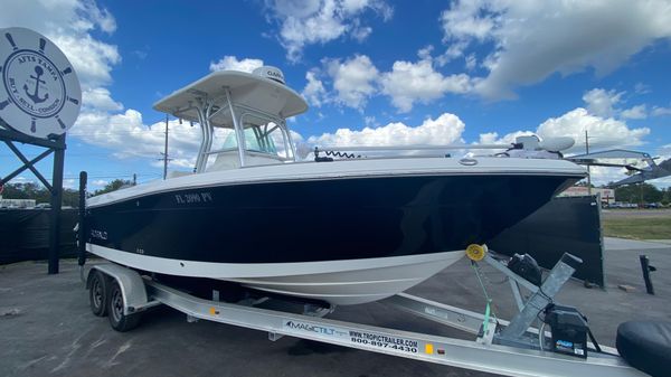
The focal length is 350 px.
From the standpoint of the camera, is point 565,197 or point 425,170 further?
point 565,197

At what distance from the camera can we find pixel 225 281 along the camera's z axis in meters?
3.45

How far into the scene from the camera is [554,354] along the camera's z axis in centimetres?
222

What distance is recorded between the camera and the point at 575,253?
6.66 meters

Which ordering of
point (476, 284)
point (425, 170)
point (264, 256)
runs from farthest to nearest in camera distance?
1. point (476, 284)
2. point (264, 256)
3. point (425, 170)

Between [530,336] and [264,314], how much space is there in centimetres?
220

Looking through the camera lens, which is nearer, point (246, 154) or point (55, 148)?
point (246, 154)

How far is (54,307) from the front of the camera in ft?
16.2

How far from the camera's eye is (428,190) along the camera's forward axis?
2.48m

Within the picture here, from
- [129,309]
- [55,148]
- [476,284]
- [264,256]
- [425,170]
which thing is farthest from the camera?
[55,148]

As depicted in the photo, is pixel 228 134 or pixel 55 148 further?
pixel 55 148

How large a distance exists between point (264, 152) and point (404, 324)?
2.63 meters

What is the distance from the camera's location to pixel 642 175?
118 inches

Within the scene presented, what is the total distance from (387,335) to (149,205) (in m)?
2.67

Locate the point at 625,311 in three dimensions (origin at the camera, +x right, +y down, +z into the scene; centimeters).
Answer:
(395, 168, 479)

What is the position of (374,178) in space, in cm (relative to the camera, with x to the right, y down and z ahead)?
(27, -7, 248)

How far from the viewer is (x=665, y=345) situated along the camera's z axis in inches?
74.4

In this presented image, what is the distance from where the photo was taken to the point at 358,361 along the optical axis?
10.6 ft

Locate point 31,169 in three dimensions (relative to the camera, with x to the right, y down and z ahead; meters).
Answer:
(-6.50, -0.41, 7.53)

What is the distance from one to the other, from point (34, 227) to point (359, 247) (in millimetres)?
9797

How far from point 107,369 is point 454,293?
479cm

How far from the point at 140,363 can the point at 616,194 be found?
308 feet

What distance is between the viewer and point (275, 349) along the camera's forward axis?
3.47m
